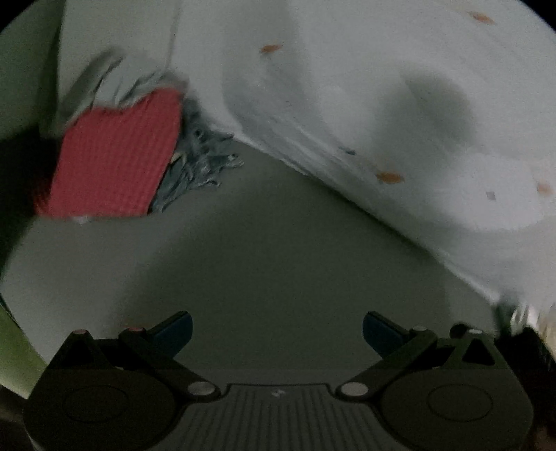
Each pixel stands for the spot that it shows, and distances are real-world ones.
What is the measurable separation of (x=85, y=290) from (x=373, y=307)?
504 mm

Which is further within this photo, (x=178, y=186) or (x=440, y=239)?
(x=440, y=239)

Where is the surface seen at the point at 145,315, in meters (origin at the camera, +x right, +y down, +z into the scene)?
(-0.182, 0.090, 0.320)

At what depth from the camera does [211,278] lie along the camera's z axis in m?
0.41

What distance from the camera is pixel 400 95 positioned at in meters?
0.51

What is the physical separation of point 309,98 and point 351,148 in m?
0.17

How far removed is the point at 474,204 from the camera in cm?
54.2

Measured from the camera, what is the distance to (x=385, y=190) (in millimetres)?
638

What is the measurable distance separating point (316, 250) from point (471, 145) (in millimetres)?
486

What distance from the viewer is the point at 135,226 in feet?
1.38

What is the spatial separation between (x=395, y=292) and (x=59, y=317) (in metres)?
0.63

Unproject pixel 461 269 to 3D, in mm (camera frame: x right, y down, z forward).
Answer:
(564, 61, 659)

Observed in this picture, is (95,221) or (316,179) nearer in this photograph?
(95,221)

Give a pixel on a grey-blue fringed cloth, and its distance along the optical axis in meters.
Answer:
[201,162], 0.520 meters

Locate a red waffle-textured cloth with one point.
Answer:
(111,156)

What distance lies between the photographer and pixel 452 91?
442 millimetres

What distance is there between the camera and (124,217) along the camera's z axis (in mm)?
425

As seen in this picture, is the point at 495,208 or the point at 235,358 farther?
the point at 495,208

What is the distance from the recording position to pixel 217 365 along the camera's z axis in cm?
31.1
